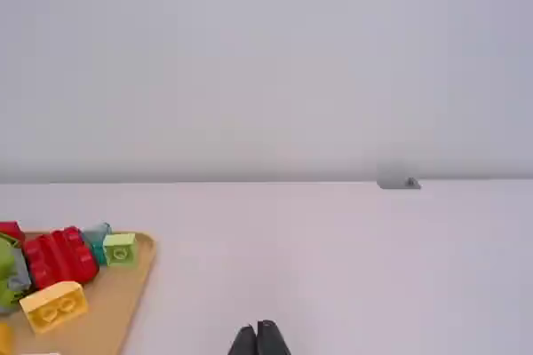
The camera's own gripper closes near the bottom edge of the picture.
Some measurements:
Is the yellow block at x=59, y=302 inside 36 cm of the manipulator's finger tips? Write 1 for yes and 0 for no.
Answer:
1
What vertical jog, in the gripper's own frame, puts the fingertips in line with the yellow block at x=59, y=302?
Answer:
down: 13.5 cm
